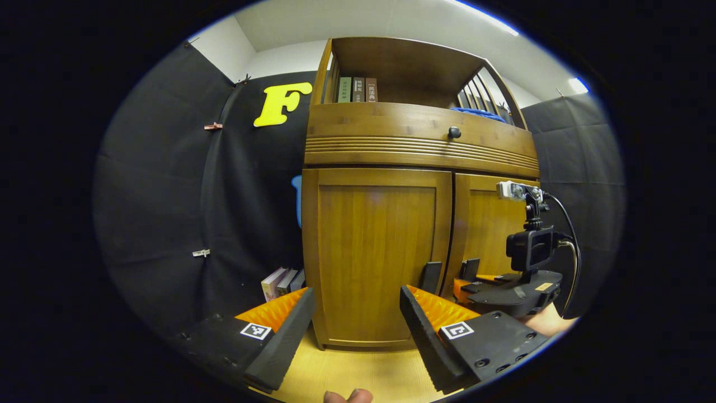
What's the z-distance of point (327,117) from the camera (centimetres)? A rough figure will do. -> about 32 centimeters
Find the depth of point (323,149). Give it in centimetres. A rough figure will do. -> about 32 centimeters
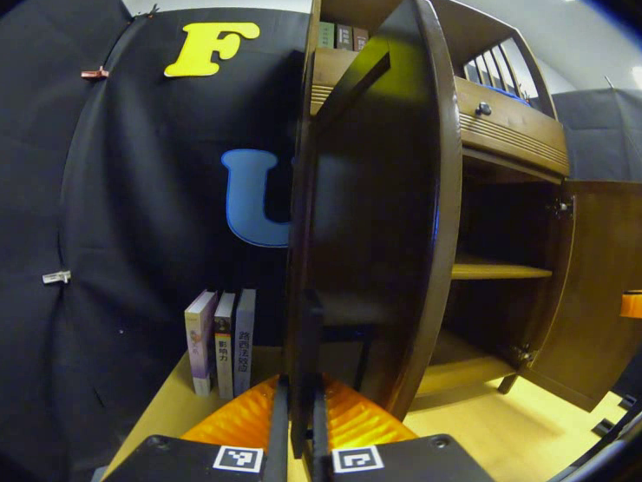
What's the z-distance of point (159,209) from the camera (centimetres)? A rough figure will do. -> about 70 centimeters
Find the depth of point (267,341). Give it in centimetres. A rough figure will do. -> about 83 centimeters
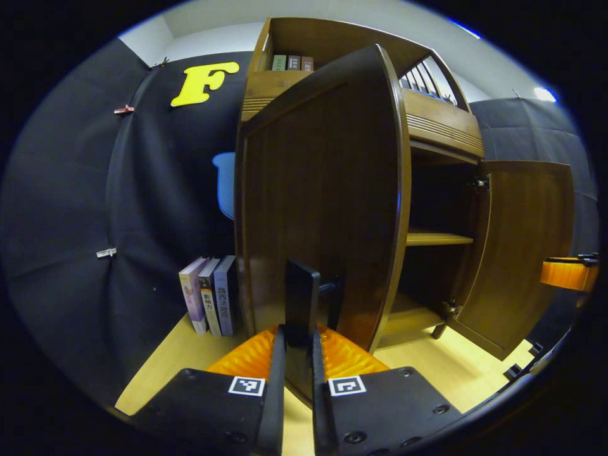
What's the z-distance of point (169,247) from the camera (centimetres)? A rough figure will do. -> about 72 centimeters
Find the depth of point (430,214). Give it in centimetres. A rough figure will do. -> about 57 centimeters
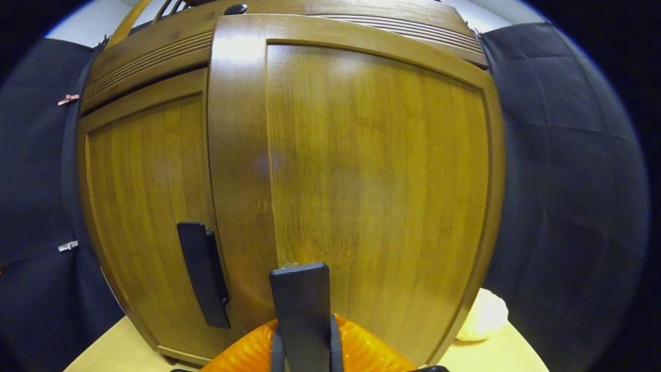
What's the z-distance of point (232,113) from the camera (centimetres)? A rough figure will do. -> about 11 centimeters
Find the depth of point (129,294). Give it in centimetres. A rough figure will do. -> about 21 centimeters
